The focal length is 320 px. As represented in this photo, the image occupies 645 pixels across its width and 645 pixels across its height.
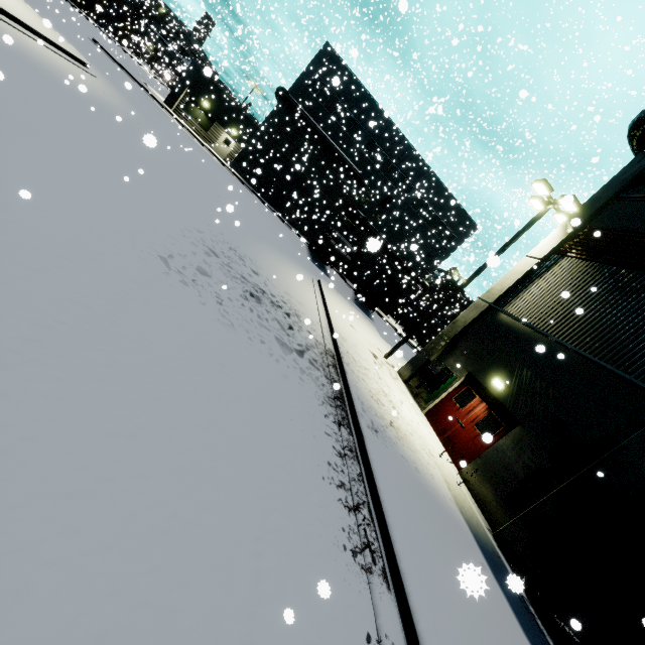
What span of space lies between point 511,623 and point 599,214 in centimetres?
1370

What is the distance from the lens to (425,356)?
1430 cm

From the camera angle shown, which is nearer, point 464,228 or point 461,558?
point 461,558

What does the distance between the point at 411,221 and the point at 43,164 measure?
3537 cm

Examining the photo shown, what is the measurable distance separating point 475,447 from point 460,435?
2.39 feet

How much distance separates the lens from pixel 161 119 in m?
23.1

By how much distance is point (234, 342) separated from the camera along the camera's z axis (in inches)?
235

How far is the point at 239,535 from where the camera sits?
308 centimetres

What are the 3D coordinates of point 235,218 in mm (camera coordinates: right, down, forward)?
(-4196, -5021, 15523)

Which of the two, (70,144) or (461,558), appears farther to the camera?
(70,144)

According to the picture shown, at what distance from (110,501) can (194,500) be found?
74cm

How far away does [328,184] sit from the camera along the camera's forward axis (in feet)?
116

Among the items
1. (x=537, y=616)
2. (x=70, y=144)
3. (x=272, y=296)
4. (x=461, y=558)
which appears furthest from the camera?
(x=272, y=296)

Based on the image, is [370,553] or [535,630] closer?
[370,553]

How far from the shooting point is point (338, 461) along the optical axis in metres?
5.52

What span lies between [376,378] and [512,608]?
640 cm

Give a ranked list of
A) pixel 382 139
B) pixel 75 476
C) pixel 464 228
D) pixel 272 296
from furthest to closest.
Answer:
pixel 464 228, pixel 382 139, pixel 272 296, pixel 75 476

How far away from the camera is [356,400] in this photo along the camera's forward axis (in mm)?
7641

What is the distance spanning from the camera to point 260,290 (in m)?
9.66

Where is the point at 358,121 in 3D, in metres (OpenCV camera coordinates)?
(3.72, -20.89, 33.50)

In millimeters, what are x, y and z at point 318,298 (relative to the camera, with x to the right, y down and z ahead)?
(-170, -1141, 15539)

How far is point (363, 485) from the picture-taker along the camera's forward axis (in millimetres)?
5395

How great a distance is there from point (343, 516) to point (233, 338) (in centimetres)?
348
